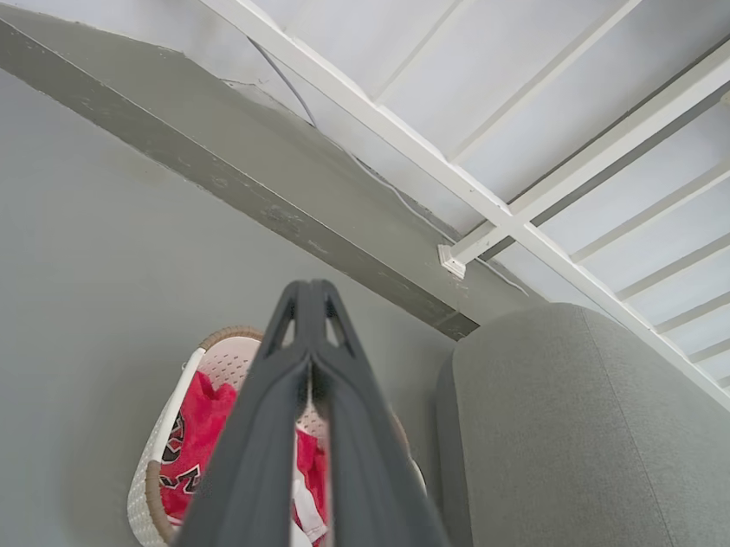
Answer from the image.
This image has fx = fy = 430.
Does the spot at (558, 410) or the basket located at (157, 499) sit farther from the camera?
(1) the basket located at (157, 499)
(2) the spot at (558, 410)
(2) the spot at (558, 410)

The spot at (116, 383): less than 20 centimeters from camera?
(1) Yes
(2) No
(2) No

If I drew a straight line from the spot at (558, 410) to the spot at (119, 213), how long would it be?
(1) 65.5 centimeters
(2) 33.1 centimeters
(1) 65.5 centimeters

